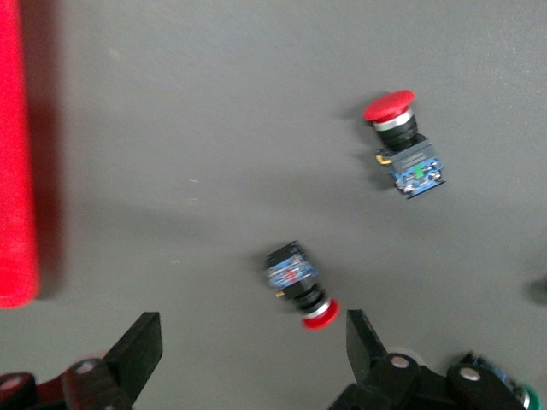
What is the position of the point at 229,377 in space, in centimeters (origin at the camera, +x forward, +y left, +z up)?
(37.7, 5.3, -19.4)

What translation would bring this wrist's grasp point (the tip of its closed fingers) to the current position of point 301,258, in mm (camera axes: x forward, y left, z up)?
(135, -33, 17)

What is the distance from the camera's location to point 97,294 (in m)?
0.343

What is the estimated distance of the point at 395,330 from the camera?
0.345 meters

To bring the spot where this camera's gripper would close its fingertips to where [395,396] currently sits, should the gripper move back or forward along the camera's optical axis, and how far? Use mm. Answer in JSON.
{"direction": "back", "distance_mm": 77}

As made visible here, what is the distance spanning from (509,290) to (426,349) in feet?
0.337

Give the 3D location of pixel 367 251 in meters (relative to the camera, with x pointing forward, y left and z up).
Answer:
(0.314, -0.086, -0.041)

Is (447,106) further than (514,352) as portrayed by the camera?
No

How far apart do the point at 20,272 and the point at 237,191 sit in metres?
0.228

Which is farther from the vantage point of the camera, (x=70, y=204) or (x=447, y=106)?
(x=70, y=204)

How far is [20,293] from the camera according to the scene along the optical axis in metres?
0.315

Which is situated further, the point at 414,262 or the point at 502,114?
the point at 414,262

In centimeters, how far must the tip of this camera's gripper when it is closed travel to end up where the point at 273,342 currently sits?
20.9

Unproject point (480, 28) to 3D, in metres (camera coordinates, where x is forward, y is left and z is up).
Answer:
(0.244, -0.152, 0.134)

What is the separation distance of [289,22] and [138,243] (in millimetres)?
236

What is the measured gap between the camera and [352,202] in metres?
0.297

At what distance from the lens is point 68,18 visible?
252 millimetres

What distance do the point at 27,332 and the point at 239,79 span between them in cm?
36.0

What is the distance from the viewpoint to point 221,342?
1.180 ft

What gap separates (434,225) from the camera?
301 millimetres

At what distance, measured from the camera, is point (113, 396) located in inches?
3.41

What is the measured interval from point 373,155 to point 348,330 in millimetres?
174

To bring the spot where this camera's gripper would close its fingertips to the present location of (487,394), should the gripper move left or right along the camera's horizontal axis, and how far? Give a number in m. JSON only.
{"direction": "right", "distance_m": 0.068}

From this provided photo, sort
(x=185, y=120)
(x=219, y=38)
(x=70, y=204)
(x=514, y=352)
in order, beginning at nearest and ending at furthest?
(x=219, y=38)
(x=185, y=120)
(x=70, y=204)
(x=514, y=352)

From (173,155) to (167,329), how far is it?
19.1cm

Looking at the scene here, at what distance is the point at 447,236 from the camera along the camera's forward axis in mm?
304

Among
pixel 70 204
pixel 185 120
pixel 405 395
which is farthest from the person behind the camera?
pixel 70 204
